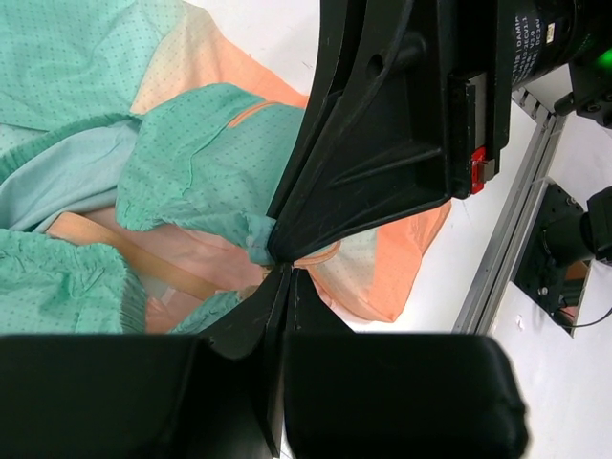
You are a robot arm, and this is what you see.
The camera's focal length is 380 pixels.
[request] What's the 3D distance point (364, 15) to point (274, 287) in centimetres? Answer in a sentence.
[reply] Measured in 3D, the distance from point (364, 15) to point (274, 287) is 10.8 centimetres.
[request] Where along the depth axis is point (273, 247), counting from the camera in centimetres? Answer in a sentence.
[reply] Point (273, 247) appears at a camera distance of 14.6 centimetres.
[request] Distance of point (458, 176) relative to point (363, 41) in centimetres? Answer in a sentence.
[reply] Taking depth into account, point (363, 41) and point (458, 176) are 6.5 centimetres apart.
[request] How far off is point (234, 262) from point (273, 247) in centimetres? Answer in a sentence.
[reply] In the real scene, point (273, 247) and point (234, 262) are separated by 22.6 centimetres, point to point.
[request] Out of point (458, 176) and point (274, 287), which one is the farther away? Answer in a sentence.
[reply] Of point (458, 176) and point (274, 287), the one with the larger depth is point (458, 176).
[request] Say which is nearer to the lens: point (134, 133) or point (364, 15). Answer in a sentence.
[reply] Of point (134, 133) and point (364, 15), the one in front from the camera's view is point (364, 15).
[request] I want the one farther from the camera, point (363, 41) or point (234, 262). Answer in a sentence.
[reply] Of point (363, 41) and point (234, 262), the more distant from the viewpoint is point (234, 262).
